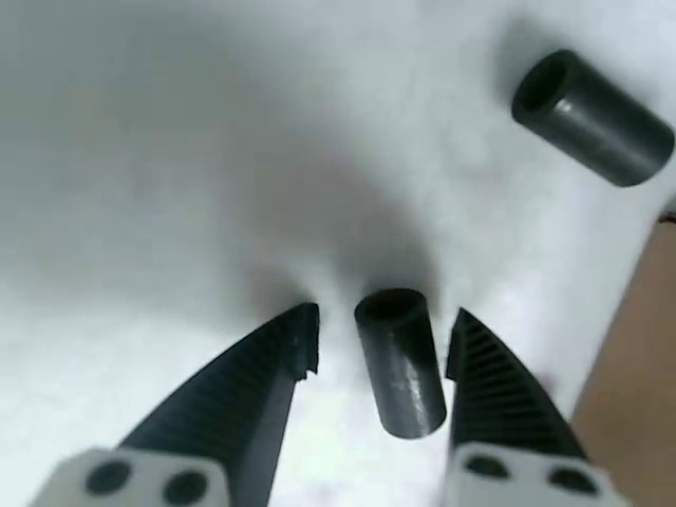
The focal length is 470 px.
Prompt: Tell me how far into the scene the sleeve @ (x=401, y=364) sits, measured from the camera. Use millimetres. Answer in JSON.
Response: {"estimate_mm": 112}

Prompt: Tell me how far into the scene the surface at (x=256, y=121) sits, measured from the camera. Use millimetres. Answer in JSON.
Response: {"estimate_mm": 100}

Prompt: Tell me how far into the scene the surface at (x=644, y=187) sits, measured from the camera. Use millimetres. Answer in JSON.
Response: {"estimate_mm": 133}

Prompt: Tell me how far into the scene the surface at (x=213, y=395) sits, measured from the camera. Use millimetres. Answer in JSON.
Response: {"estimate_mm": 95}

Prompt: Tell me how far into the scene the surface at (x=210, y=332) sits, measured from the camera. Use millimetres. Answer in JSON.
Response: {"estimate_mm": 113}

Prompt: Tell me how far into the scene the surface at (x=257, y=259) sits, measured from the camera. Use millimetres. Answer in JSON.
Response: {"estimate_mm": 109}

